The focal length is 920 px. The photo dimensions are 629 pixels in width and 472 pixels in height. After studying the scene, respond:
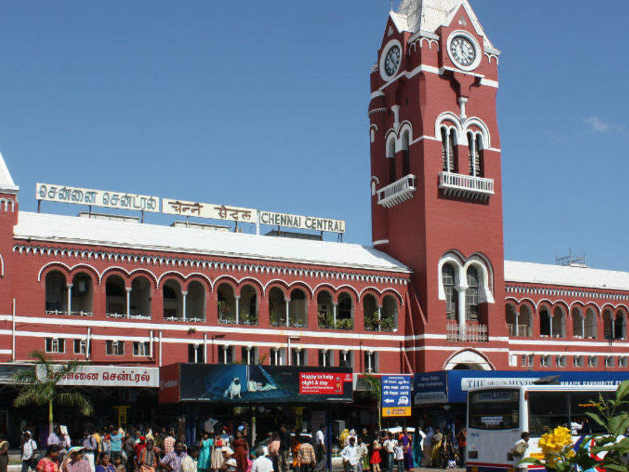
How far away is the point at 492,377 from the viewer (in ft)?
140

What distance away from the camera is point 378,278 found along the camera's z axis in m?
51.4

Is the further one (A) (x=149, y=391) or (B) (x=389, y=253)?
(B) (x=389, y=253)

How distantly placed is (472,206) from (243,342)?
16067 mm

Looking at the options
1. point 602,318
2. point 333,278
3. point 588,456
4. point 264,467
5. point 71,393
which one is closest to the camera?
point 588,456

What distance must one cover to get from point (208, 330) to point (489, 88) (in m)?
22.7

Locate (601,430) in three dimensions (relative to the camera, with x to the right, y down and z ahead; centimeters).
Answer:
(891, 602, 2870)

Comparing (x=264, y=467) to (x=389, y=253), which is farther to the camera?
(x=389, y=253)

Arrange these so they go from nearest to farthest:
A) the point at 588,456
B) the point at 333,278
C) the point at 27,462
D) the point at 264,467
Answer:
the point at 588,456 < the point at 264,467 < the point at 27,462 < the point at 333,278

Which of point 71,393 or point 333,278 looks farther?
point 333,278

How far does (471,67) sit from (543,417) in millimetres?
31130

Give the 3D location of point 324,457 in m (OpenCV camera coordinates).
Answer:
(0.44, 9.26, 38.89)

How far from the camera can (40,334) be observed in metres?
42.2

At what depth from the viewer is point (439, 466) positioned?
4254cm

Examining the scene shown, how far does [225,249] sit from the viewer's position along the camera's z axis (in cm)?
4837

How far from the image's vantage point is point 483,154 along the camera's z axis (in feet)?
180

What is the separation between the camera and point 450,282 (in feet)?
174

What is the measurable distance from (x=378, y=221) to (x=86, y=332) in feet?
65.9

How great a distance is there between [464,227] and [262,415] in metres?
17.0

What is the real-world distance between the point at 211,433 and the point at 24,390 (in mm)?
8551

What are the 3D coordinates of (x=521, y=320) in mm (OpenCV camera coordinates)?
(13056, 5332, 58151)

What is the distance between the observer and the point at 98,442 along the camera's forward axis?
3339 cm

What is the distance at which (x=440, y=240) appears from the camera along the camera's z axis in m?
52.1
